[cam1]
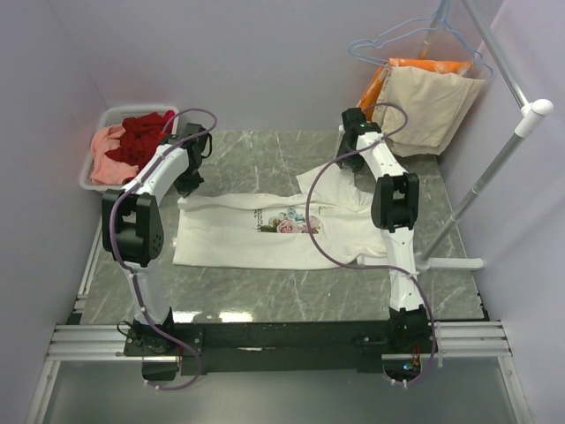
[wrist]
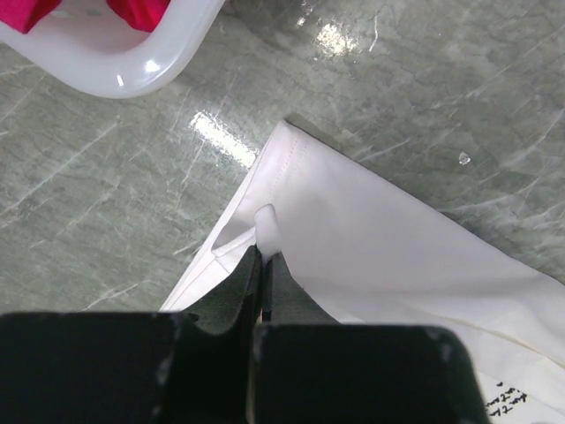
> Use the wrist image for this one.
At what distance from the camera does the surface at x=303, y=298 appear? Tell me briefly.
About 9.1 cm from the camera.
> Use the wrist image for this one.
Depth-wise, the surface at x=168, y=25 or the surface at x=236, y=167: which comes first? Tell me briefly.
The surface at x=168, y=25 sits closer.
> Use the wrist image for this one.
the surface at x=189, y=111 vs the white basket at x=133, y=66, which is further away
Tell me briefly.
It's the surface at x=189, y=111.
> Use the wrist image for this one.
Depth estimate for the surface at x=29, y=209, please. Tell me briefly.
27.8 cm, roughly.
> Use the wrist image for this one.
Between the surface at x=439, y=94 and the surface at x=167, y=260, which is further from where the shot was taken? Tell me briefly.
It would be the surface at x=167, y=260.
